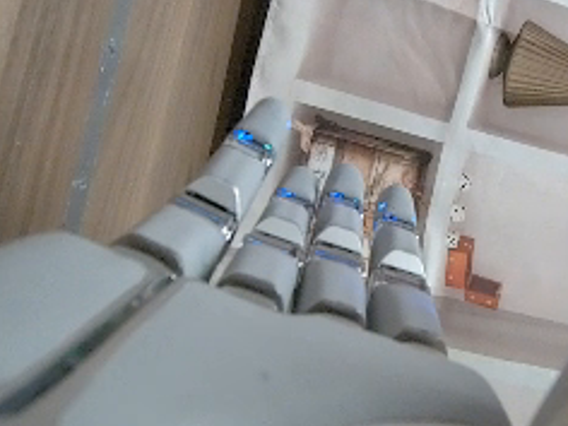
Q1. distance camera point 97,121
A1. approximately 292 mm

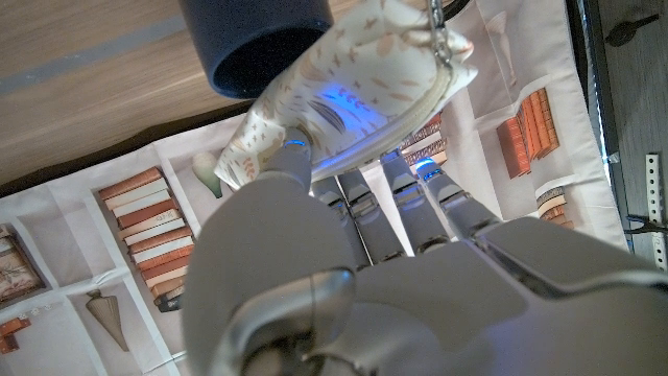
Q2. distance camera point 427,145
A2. approximately 473 mm

